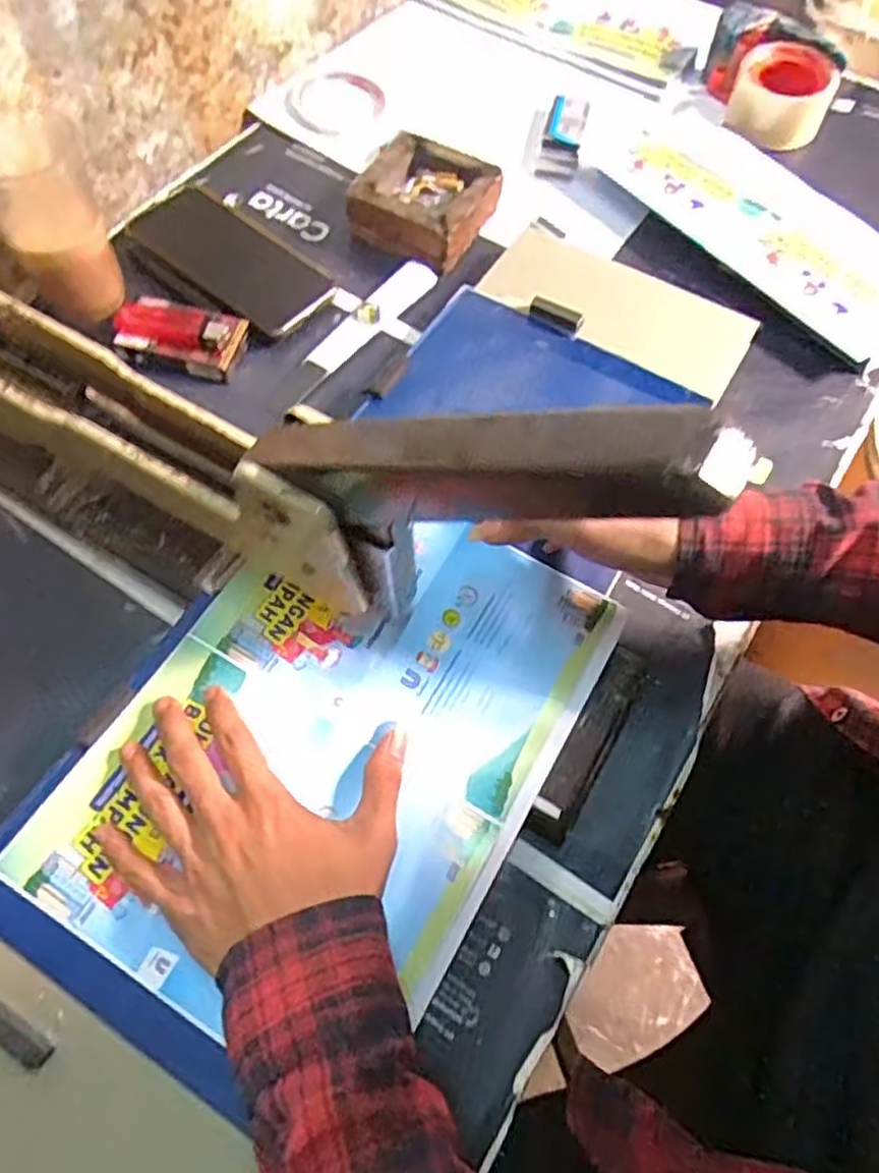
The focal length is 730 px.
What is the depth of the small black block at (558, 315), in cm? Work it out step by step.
Edges: (528, 305), (580, 326)
True size ≈ 4.1 cm
Apparent size = √((580 - 528)² + (326 - 305)²) = 56 px
Depth = focal length · true size / apparent size = 730 · 4.1 / 56 = 53.4 cm
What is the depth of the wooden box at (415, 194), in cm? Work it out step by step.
Edges: (356, 177), (484, 226)
True size ≈ 11.3 cm
Apparent size = √((484 - 356)² + (226 - 177)²) = 137 px
Depth = focal length · true size / apparent size = 730 · 11.3 / 137 = 60.2 cm
